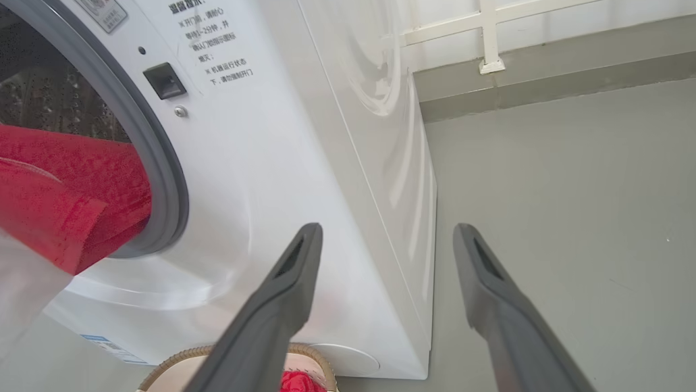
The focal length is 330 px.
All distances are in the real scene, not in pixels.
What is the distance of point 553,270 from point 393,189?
356 millimetres

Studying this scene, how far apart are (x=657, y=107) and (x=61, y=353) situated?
5.275 ft

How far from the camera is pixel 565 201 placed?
0.636 metres

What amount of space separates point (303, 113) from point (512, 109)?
0.952 m

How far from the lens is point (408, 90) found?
569 mm

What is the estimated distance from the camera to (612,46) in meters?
0.919

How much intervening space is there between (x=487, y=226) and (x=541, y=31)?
32.88 inches

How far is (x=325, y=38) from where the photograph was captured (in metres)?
0.256

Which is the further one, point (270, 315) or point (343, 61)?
point (343, 61)

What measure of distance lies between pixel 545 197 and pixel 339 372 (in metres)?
0.536

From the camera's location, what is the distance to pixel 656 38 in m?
0.882

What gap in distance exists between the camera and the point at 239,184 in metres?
0.273

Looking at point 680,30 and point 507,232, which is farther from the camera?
point 680,30

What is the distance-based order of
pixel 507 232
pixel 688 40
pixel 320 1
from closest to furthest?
pixel 320 1
pixel 507 232
pixel 688 40

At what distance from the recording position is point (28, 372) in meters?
0.813

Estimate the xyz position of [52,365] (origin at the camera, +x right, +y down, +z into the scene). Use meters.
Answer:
(-0.704, 0.405, 0.801)

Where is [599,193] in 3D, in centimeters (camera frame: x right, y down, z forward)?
(50.8, -0.5, 61.9)

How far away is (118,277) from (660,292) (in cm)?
77.2

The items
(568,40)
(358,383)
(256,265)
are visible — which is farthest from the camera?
(568,40)

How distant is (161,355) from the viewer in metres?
0.592

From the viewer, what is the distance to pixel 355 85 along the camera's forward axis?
0.310m

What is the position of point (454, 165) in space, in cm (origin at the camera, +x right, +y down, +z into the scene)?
(28.3, -8.1, 85.9)

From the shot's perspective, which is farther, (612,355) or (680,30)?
(680,30)
